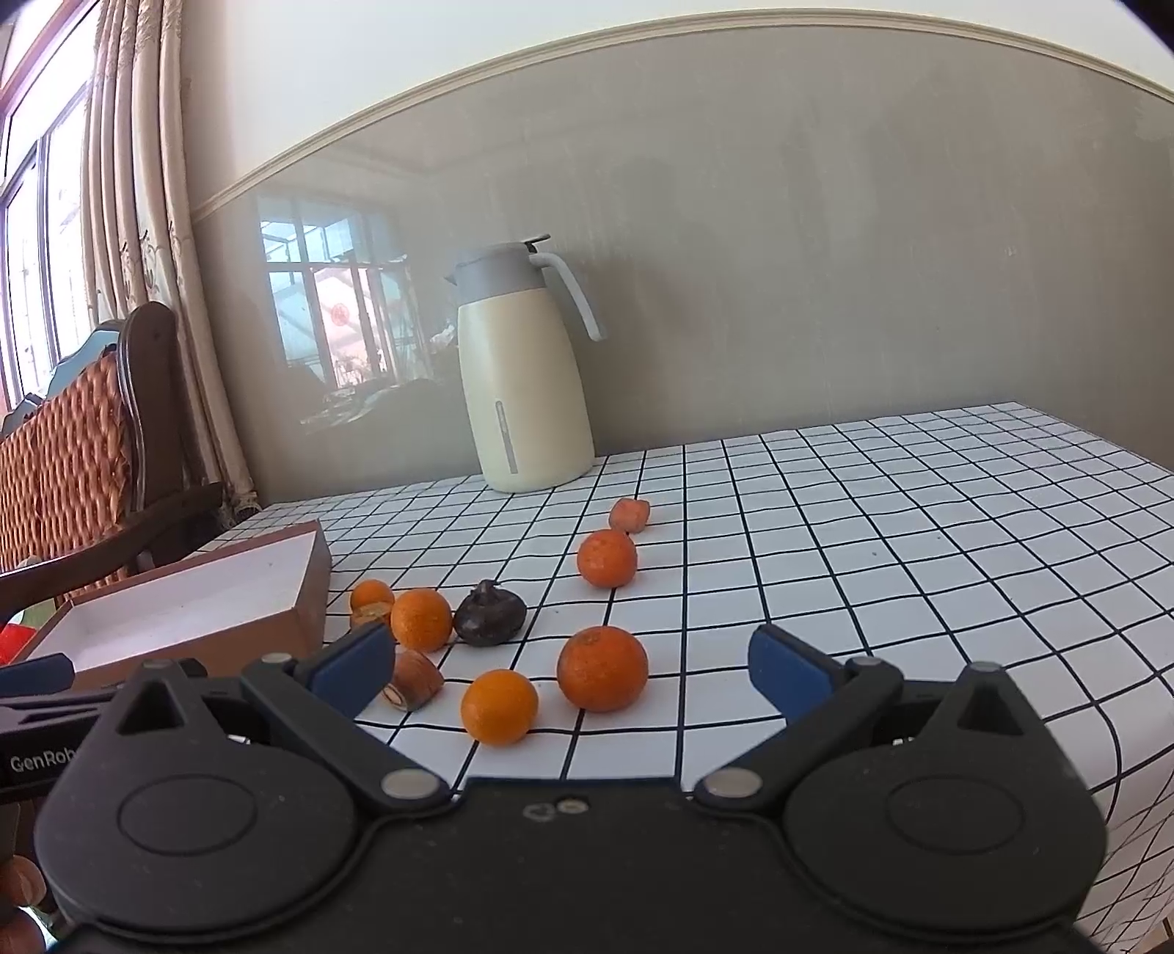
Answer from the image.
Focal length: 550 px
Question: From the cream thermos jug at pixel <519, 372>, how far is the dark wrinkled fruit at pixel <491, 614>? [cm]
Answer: ~31.4 centimeters.

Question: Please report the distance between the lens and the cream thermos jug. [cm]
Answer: ~55.6 centimeters.

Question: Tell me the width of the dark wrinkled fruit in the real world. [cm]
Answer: ~3.8 centimeters.

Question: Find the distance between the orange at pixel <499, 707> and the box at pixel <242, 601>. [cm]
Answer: ~34.7 centimeters.

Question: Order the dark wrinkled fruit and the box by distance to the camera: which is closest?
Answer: The dark wrinkled fruit.

